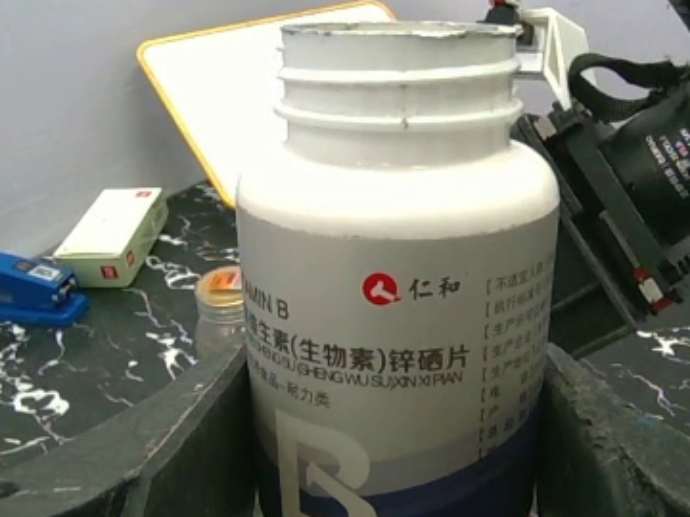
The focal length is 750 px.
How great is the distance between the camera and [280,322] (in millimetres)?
108

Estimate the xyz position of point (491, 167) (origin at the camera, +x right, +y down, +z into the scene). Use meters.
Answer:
(0.020, -0.012, 0.102)

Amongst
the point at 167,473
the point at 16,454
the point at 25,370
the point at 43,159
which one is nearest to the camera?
the point at 167,473

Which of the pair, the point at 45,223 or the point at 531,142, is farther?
the point at 45,223

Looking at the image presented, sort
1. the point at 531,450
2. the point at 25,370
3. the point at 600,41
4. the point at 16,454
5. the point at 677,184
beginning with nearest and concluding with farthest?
the point at 531,450 < the point at 677,184 < the point at 16,454 < the point at 25,370 < the point at 600,41

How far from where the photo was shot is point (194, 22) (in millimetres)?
782

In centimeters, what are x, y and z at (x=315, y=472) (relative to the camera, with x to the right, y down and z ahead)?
(-0.4, 3.2, 11.3)

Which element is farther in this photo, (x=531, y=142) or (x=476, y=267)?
(x=531, y=142)

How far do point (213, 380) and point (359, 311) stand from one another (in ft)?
0.109

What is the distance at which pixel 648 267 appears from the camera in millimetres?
286

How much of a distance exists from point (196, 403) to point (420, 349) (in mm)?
33

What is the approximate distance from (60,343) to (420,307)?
51.4 cm

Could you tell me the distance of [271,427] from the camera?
118 mm

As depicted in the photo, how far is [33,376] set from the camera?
53.0cm

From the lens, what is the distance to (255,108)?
736mm

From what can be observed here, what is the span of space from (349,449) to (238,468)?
1.01 inches

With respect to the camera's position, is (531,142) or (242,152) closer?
(531,142)

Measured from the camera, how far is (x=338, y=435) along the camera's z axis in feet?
0.356

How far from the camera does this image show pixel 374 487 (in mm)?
110

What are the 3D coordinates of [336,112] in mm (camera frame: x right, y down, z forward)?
(-1, -19, 100)

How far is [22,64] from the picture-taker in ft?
2.178

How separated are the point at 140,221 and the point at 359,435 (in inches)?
22.48
